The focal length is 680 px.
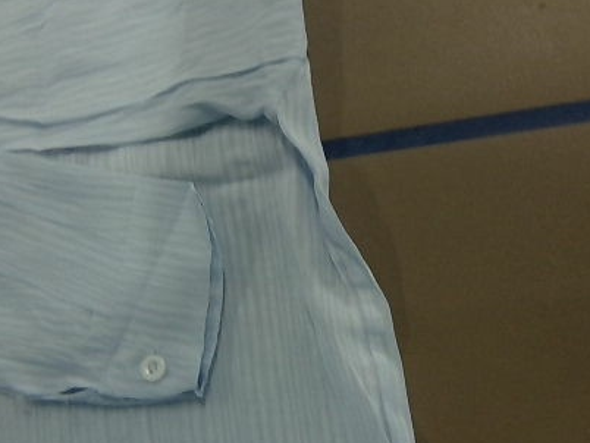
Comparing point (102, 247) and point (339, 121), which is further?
point (102, 247)

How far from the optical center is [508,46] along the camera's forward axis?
30.7 cm

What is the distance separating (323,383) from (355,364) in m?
0.018

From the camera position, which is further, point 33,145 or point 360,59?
point 33,145

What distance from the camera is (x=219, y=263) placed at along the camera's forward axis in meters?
0.328

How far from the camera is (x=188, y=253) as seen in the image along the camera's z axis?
33.2cm

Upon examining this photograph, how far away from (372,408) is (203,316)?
90mm

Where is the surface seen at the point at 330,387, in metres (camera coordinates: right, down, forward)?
(0.016, 0.075, 0.309)

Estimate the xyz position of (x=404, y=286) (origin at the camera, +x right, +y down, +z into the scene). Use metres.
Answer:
(0.049, 0.029, 0.306)

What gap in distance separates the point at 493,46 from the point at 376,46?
0.178ft

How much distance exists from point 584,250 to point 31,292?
0.269m

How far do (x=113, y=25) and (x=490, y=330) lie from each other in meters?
0.245

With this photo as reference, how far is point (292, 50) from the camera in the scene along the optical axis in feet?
1.049

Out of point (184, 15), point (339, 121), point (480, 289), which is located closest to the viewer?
point (480, 289)

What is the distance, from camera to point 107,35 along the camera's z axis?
35.9 cm

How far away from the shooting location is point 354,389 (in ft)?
0.996

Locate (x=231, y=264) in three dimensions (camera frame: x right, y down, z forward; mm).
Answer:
(-31, 21, 327)

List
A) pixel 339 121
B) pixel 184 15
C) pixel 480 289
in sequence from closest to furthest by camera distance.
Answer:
pixel 480 289
pixel 339 121
pixel 184 15

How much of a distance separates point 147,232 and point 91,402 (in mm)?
88

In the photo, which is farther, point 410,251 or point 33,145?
point 33,145

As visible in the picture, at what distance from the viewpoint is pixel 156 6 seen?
0.353m

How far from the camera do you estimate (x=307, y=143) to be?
31.4 centimetres

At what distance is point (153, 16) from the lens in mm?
352
